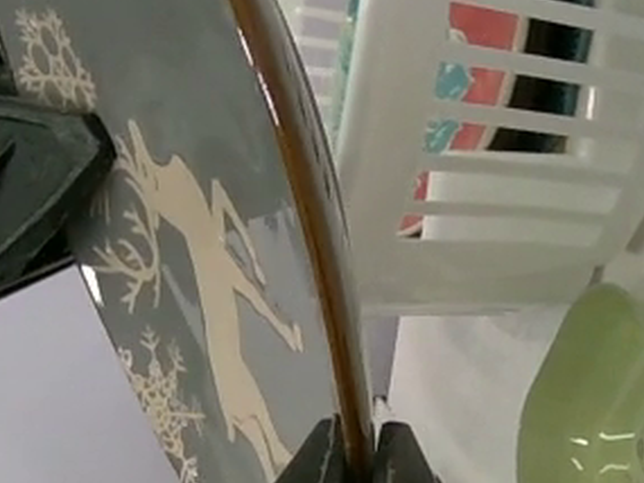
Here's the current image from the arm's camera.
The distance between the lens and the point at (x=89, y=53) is 24 cm.
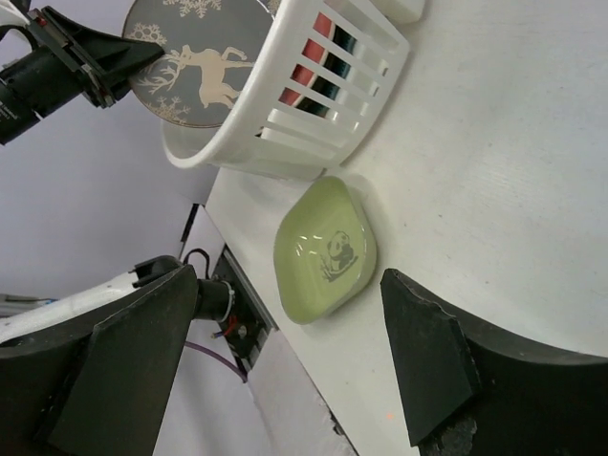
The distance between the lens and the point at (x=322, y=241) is 44 cm.
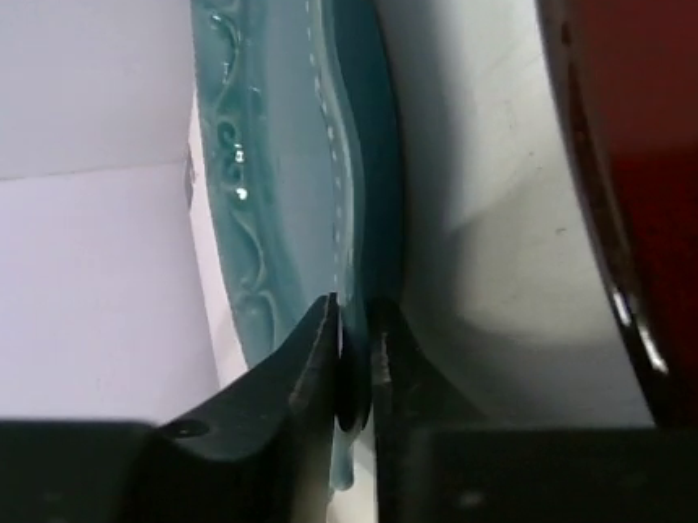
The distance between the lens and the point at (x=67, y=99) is 54 cm.
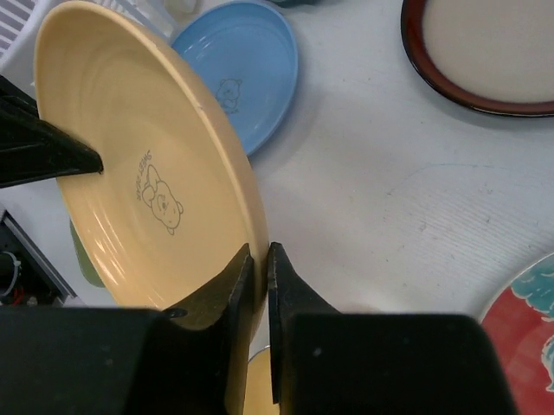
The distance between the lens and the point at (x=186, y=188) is 18 cm.
